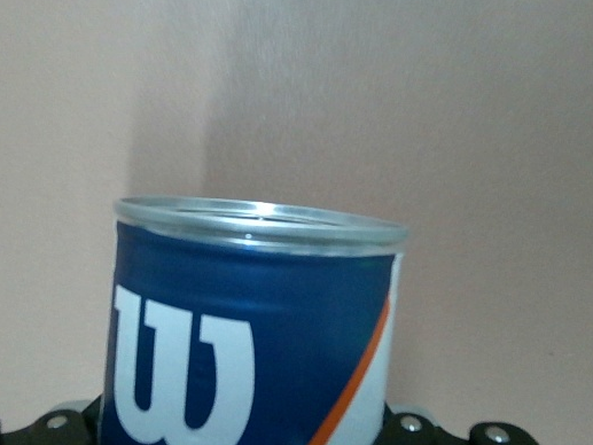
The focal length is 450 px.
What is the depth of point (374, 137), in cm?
19.5
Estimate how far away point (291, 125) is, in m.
0.195
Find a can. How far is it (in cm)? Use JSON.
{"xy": [254, 309], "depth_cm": 8.3}
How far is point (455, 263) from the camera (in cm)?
19.9
